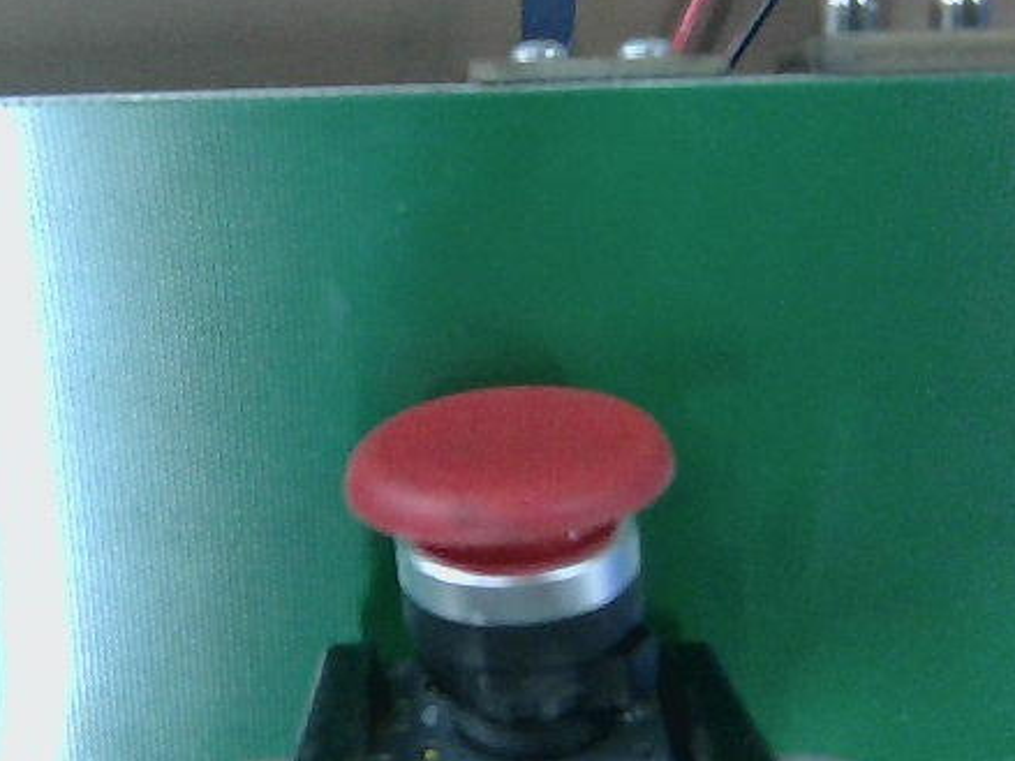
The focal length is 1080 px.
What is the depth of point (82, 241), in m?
0.146
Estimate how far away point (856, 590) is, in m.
0.153
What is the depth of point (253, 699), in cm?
15.9
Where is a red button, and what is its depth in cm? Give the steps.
Location: (502, 479)
Endpoints: (347, 479), (671, 479)
Size in the image = 671 - 347 = 324 px
True size ~ 4.0 cm
Depth = focal length * true size / size in the image = 1080 * 4.0 / 324 = 13.3 cm
